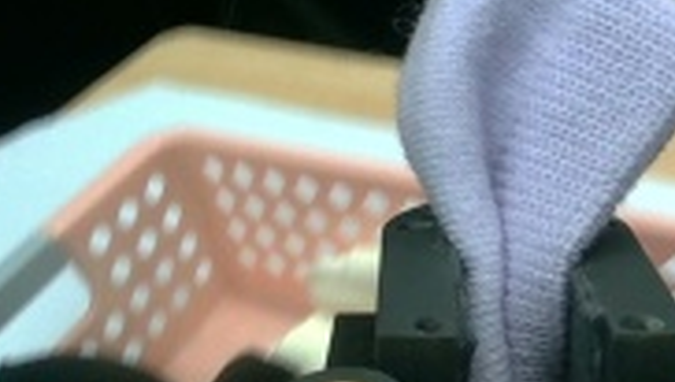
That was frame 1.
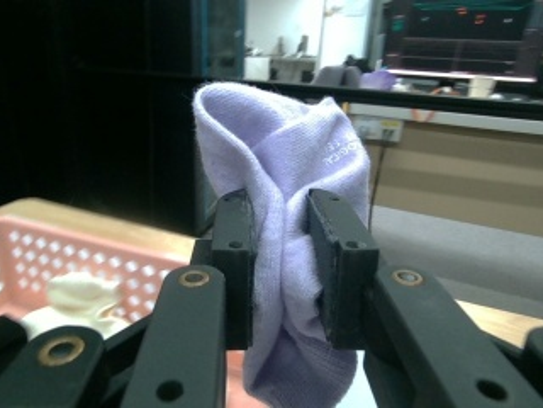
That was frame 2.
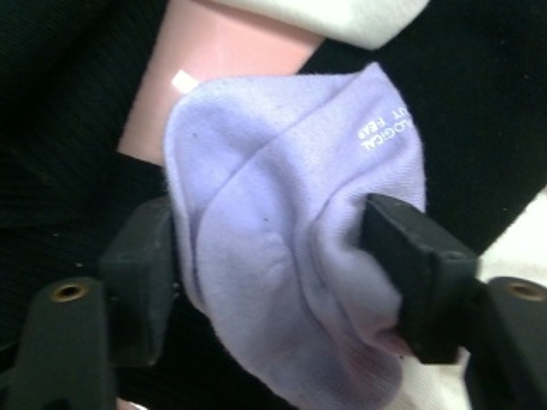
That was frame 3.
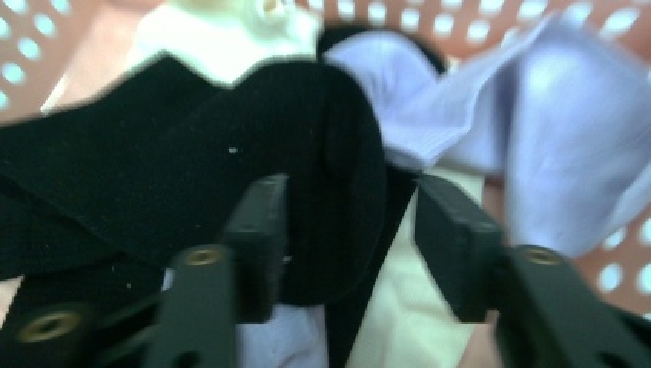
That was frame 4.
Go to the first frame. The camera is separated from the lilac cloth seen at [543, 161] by 92 mm.
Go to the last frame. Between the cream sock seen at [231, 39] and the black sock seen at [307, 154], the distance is 72 mm.
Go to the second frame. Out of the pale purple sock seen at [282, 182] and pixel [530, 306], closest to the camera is the pale purple sock seen at [282, 182].
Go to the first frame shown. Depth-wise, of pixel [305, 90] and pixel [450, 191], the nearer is pixel [450, 191].
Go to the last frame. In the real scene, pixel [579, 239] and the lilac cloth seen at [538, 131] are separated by 42 mm, point to point.
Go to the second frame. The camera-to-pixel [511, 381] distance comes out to 52 mm.
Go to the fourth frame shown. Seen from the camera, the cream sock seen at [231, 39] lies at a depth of 156 mm.
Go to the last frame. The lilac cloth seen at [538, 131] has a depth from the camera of 127 mm.
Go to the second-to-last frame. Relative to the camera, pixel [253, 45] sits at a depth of 116 mm.
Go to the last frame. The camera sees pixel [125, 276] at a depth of 131 mm.
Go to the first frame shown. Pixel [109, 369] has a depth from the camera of 289 mm.
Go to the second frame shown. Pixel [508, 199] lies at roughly 1320 mm from the camera.
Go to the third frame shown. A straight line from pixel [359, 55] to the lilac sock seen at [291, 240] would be 54 mm long.
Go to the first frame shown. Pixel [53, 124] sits 530 mm from the camera.
